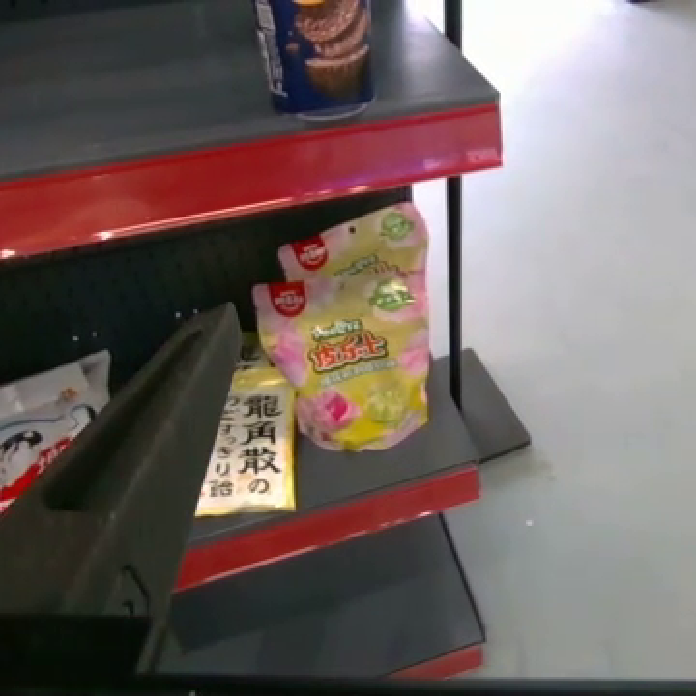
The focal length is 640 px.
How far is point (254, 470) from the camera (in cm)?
68.5
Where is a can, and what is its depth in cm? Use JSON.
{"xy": [314, 31], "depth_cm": 34.8}
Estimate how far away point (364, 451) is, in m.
0.723
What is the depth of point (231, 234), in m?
0.753
